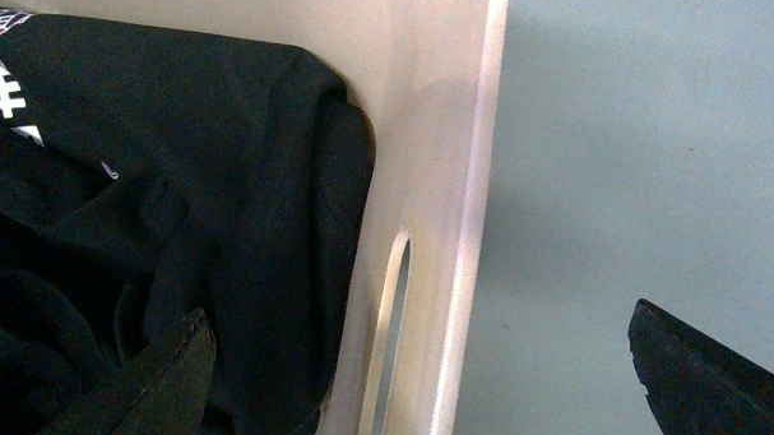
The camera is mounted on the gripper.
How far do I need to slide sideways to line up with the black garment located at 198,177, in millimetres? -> 78 left
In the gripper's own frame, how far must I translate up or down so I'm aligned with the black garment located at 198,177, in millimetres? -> 25 down
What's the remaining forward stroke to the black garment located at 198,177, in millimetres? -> 109
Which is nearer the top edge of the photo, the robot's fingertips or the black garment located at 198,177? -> the black garment located at 198,177
